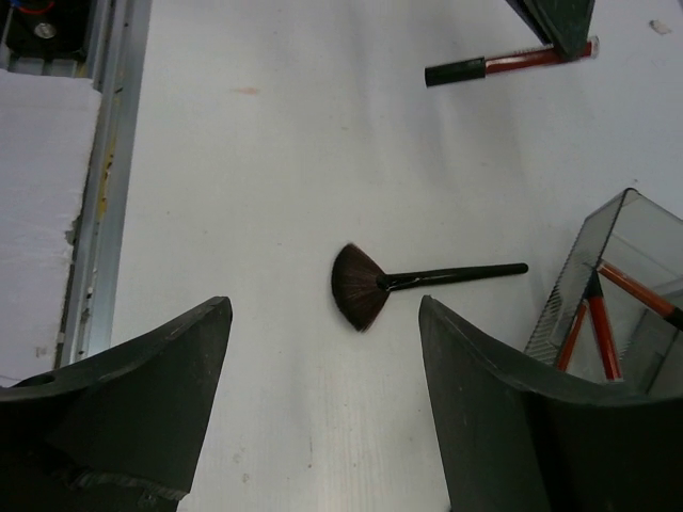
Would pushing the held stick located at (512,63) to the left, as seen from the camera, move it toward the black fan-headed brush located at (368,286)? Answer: Yes
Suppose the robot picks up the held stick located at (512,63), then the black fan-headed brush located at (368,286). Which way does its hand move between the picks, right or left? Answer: Left
